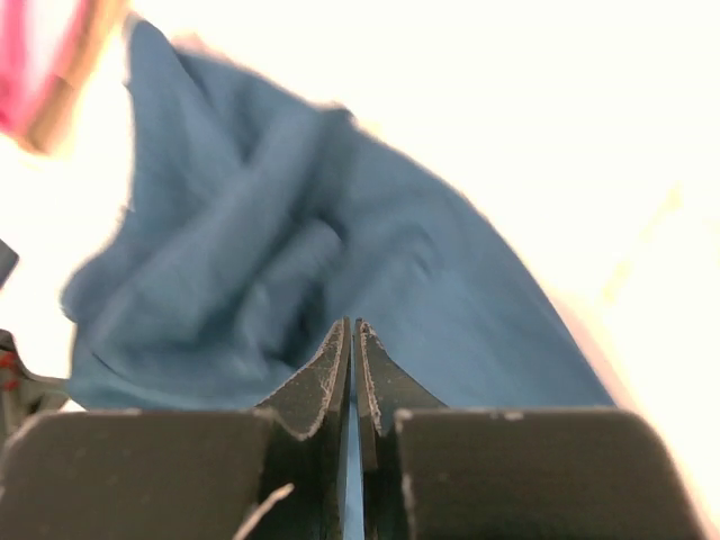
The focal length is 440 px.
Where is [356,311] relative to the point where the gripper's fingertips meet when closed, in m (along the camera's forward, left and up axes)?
(0.102, -0.001, -0.002)

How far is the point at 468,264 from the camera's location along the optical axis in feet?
0.749

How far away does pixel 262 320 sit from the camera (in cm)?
23.3

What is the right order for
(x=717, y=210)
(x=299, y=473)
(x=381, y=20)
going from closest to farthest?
1. (x=299, y=473)
2. (x=717, y=210)
3. (x=381, y=20)

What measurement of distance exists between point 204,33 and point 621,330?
306 mm

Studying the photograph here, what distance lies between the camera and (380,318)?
249mm

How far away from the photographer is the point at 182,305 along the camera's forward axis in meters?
0.219

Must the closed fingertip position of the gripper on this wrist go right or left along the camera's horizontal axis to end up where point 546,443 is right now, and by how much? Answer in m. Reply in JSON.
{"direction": "right", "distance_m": 0.016}

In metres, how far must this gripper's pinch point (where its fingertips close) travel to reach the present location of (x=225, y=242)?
0.102

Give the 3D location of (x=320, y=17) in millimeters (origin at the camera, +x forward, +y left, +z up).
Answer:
(259, 22, 150)

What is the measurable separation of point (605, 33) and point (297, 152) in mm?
161

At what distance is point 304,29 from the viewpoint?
263mm

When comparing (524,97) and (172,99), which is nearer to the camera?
(524,97)

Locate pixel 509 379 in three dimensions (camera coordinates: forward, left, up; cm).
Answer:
(21.6, -7.4, -5.3)

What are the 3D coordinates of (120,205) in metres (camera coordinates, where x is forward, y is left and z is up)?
(0.323, 0.175, 0.049)

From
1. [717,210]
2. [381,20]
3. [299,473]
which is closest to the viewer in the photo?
[299,473]

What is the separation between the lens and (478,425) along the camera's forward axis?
0.034 meters

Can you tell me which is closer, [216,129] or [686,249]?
[686,249]

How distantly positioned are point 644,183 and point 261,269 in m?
0.193

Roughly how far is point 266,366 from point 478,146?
163 mm

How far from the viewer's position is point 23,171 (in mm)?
358

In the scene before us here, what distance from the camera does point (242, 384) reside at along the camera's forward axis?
234 mm

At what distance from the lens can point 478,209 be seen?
235 millimetres

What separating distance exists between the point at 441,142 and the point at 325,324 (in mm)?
121

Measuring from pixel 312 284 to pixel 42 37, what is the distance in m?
0.250

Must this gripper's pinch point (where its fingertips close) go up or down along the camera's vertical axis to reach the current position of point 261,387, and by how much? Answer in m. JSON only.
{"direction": "down", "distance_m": 0.042}

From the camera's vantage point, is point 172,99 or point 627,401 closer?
point 627,401
